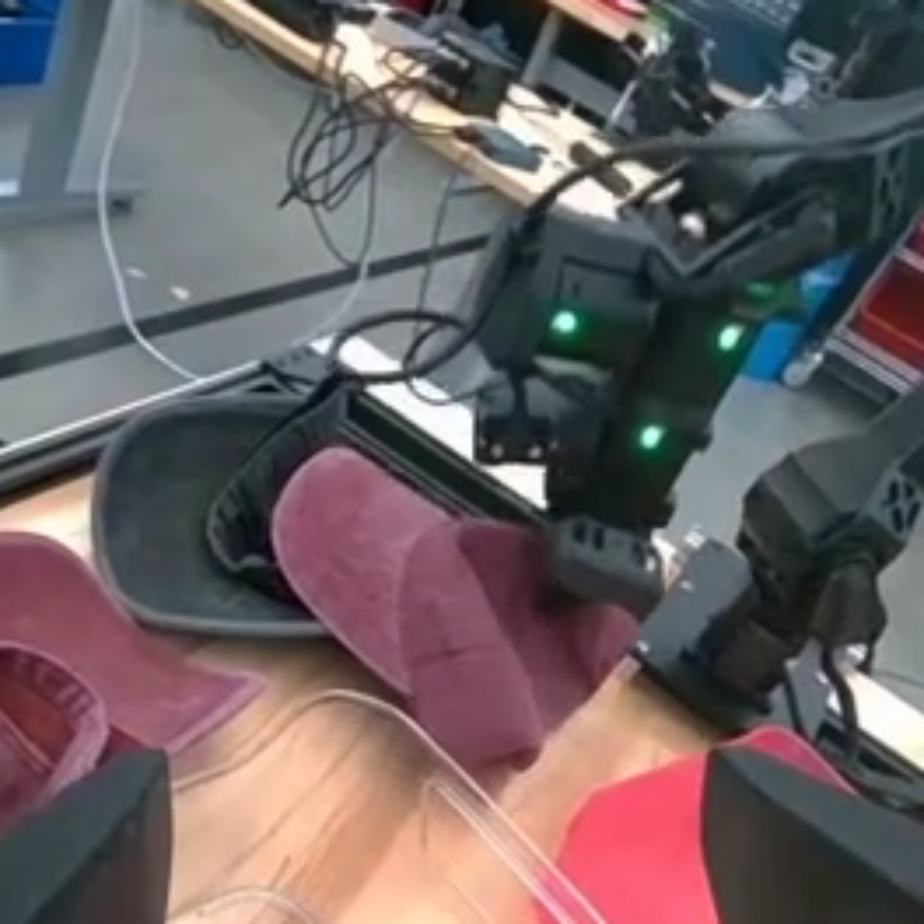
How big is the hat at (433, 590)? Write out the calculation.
Real span: about 19.3 cm
Opposite edges: (302, 473), (571, 713)
Span in the image = sqrt((571 - 302)^2 + (713 - 473)^2) = 361 px
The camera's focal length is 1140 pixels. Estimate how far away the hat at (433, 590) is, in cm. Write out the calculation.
Distance = focal length * real span / span in the image = 1140 * 19.3 / 361 = 60.9 cm
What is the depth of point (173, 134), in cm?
379.7
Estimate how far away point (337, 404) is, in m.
0.701
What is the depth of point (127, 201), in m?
3.288
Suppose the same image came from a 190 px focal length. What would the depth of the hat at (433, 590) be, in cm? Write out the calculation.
Distance = focal length * real span / span in the image = 190 * 19.3 / 361 = 10.2 cm
